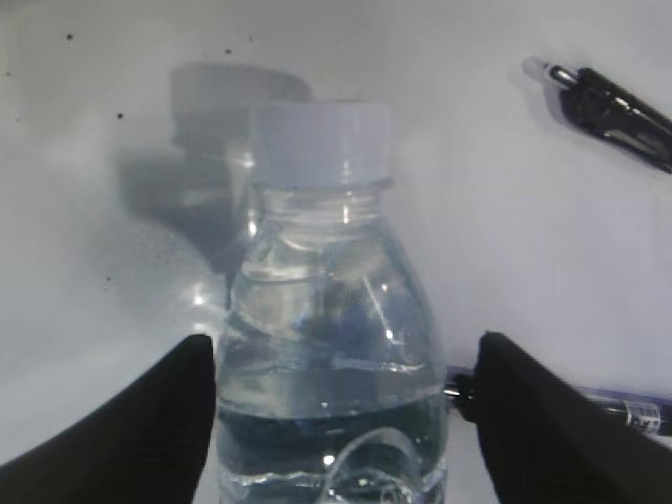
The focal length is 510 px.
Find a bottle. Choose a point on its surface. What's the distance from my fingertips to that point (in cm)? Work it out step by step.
Where the fingertips would meet: at (346, 370), depth: about 12.0 cm
Bottle: at (332, 368), depth: about 14.7 cm
Forward = object depth - fingertip depth = 14.7 - 12.0 = 2.7 cm
Right of the fingertips: about -0.4 cm
Down from the fingertips: about 0.6 cm
Straight-line distance = sqrt(forward^2 + right^2 + down^2) = sqrt(2.7^2 + (-0.4)^2 + 0.6^2) = 2.8 cm
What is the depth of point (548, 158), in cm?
16.3
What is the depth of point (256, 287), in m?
0.15
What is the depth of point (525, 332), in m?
0.18
